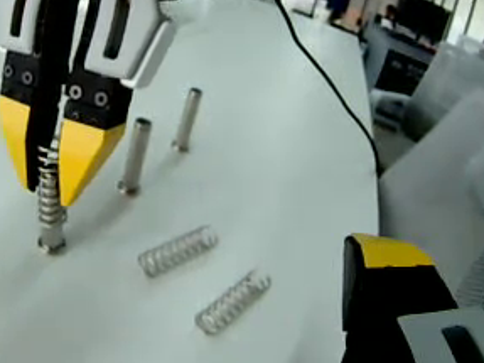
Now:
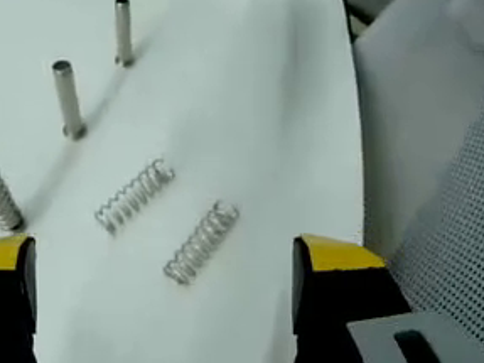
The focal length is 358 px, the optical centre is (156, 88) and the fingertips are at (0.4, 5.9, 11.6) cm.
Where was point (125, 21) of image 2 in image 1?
[193, 110]
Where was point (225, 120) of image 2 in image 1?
[264, 212]
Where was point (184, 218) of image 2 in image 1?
[220, 281]
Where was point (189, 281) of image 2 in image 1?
[216, 334]
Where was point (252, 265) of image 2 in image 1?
[272, 331]
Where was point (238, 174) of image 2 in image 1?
[271, 256]
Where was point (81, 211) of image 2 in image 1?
[125, 253]
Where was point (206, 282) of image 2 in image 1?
[231, 338]
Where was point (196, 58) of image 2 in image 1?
[244, 159]
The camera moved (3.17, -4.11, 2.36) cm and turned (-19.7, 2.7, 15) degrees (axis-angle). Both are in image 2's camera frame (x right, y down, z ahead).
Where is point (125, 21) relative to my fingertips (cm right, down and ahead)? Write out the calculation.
In image 1: (193, 110)
Lens distortion: small
With the camera's turn undone = (193, 110) rotated by (19.7, -2.7, -15) degrees = (165, -23)
Shift in y = -23 - 21 = -44 px
Pixels from centre = -23 - 88 = -111 px
Depth = (focal length * move down - pixels from centre * move ahead) / shift = (358 * (-4.11) - (-111) * 2.36) / (-44) = (-1471.38 - (-261.96)) / (-44) = -1209.42 / (-44) = 27.5 cm
Right of the camera = (x - centre x) * depth / focal length = (125 - 156) * 27.5 / 358 = -2.4 cm
Down from the camera = (y - centre y) * depth / focal length = (21 - 88) * 27.5 / 358 = -5.1 cm
Offset = (right, down, depth) - fingertips = (-2.4, -5.1, 27.5) - (0.4, 5.9, 11.6) = (-2.8, -11.0, 15.9) cm
Between the fingers? no
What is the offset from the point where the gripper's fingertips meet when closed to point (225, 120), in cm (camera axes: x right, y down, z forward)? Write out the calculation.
In image 1: (264, 212)
Lens distortion: too large to triangulate
Depth by eye ≈ 25.1 cm
Right of the camera = (x - centre x) * depth / focal length = (225 - 156) * 25.1 / 358 = 4.8 cm
Down from the camera = (y - centre y) * depth / focal length = (120 - 88) * 25.1 / 358 = 2.2 cm
Offset = (right, down, depth) - fingertips = (4.8, 2.2, 25.1) - (0.4, 5.9, 11.6) = (4.4, -3.7, 13.5) cm
Between the fingers? no
